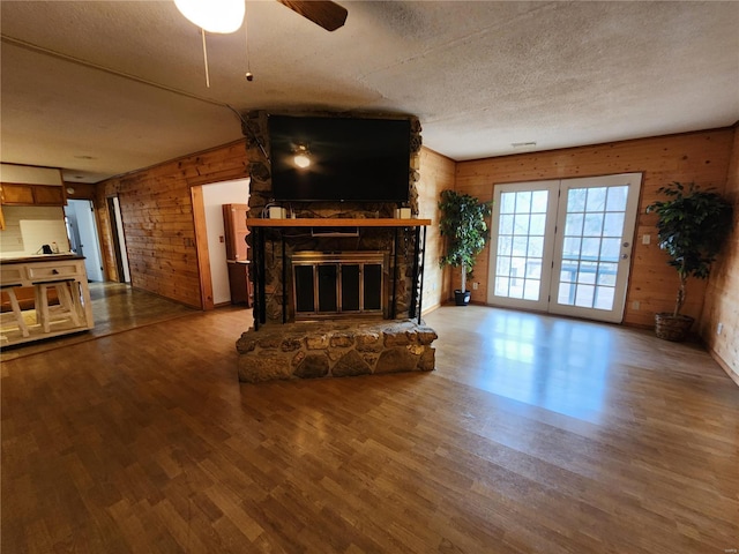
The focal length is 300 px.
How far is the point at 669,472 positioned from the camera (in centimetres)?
160

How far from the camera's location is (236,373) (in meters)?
2.71

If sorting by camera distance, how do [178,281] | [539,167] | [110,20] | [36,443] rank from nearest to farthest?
[110,20] → [36,443] → [539,167] → [178,281]

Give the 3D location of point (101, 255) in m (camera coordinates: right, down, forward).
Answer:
(-6.34, -0.50, 7.18)

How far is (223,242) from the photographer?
4883 millimetres

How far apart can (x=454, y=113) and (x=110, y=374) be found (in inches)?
154

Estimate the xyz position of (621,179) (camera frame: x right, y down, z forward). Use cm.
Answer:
(312, -121, 376)

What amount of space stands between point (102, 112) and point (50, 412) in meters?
2.51

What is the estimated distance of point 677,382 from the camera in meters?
2.51

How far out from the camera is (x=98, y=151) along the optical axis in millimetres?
4047

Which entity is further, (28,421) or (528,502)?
(28,421)

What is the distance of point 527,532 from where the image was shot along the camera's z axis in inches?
51.3

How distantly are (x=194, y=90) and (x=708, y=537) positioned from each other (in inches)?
153

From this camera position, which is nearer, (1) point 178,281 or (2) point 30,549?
(2) point 30,549

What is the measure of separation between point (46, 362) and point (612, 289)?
641 centimetres

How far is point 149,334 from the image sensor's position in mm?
3693

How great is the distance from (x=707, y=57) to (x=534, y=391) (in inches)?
95.6

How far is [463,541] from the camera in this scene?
127cm

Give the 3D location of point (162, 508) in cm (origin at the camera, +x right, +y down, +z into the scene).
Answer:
(-97, 108, 142)

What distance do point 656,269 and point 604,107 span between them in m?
2.21

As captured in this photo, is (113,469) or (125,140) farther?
(125,140)

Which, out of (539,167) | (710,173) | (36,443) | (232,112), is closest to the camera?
(36,443)

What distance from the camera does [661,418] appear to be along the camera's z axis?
205 cm
